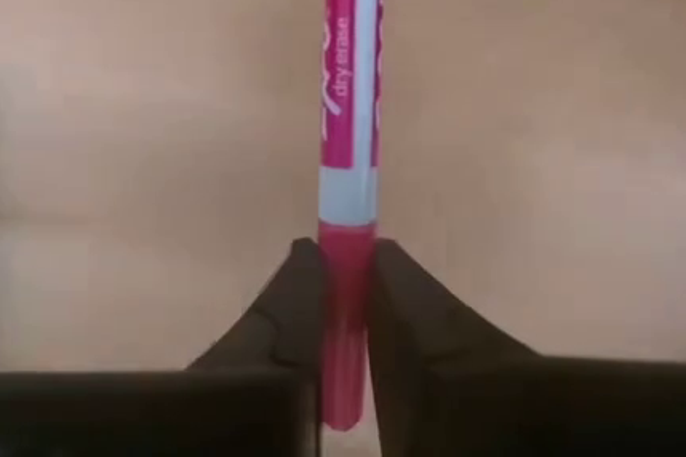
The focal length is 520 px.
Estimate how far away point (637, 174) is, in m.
0.13
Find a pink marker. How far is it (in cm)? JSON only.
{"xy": [350, 75], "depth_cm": 8.7}
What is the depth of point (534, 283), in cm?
13.5
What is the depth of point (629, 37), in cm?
11.9
